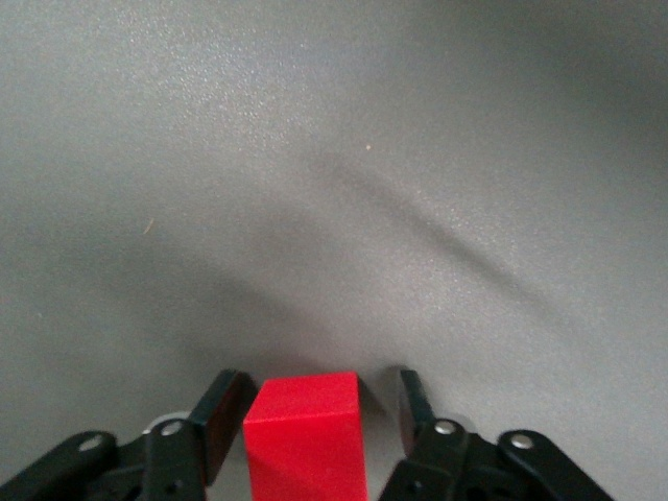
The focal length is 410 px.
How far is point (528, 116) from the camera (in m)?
0.155
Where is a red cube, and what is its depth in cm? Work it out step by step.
Location: (305, 436)
Endpoints: (245, 445), (363, 435)
Apparent size = sqrt((363 - 245)^2 + (445 - 435)^2) = 118 px
Actual size ≈ 3.5 cm
Depth = focal length * actual size / apparent size = 410 * 3.5 / 118 = 12.2 cm
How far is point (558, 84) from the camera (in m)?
0.155
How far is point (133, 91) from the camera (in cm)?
15.4
